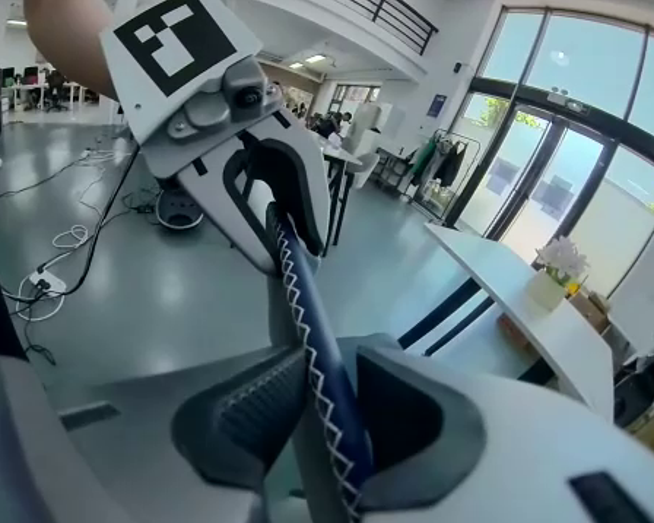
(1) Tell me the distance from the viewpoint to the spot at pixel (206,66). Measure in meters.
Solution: 0.092
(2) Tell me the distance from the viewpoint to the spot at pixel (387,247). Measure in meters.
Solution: 2.239
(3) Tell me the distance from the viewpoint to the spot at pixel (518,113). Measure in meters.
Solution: 2.222
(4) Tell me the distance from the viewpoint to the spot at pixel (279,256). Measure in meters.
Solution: 0.146
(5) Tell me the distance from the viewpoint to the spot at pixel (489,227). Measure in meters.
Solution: 2.863
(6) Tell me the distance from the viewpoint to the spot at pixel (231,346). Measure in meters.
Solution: 0.952
